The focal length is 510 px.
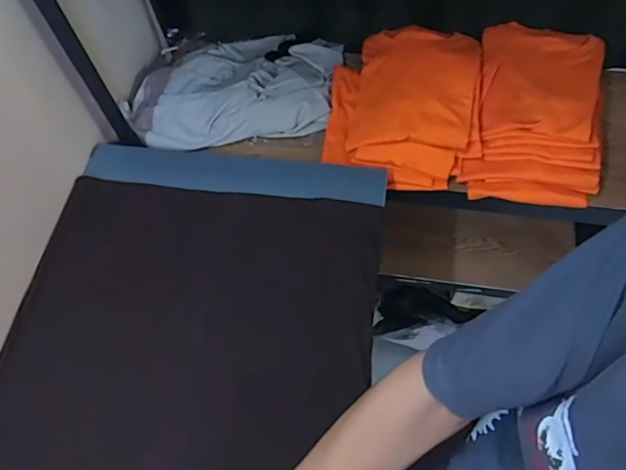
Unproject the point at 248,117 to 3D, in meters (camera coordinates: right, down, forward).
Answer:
(-0.116, -0.213, 0.920)

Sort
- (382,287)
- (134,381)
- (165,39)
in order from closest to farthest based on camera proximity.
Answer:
(134,381)
(165,39)
(382,287)

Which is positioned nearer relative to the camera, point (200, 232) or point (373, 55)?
point (200, 232)

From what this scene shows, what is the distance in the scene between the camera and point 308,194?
80.6cm

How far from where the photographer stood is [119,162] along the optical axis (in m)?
0.87

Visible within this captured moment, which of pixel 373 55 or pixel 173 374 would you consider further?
pixel 373 55

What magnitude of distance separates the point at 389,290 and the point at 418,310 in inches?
4.18

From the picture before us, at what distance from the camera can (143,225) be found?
2.686 feet

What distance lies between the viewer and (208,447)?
785mm

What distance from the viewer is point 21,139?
74.6 centimetres

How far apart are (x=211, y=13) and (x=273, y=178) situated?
45.4cm

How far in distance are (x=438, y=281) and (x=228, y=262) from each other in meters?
0.56

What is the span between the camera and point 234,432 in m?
0.81

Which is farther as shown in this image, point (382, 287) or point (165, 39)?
point (382, 287)

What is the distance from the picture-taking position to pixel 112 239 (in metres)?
0.81

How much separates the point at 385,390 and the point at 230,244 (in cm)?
45.1

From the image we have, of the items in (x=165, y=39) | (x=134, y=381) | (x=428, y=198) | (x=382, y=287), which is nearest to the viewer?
(x=134, y=381)

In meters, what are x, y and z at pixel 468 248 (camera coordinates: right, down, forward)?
(0.378, 0.034, 1.238)

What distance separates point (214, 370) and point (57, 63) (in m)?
0.53

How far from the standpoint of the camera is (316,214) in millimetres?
824

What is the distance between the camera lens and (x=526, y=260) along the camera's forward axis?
120.2 cm

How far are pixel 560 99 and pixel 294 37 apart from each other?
54.5 cm

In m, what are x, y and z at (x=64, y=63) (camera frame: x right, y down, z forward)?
(-0.376, -0.260, 0.771)
